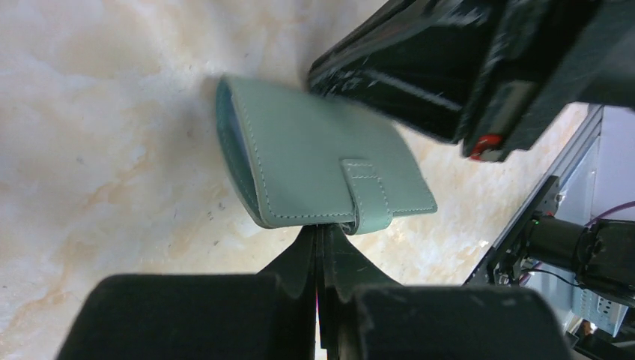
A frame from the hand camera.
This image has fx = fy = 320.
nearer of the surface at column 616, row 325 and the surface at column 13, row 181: the surface at column 13, row 181
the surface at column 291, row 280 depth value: 8 centimetres
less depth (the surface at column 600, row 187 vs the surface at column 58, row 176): the surface at column 58, row 176
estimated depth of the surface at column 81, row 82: 12 centimetres
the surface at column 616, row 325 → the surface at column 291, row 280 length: 93 centimetres
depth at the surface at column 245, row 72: 15 centimetres
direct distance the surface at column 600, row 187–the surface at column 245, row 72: 79 centimetres
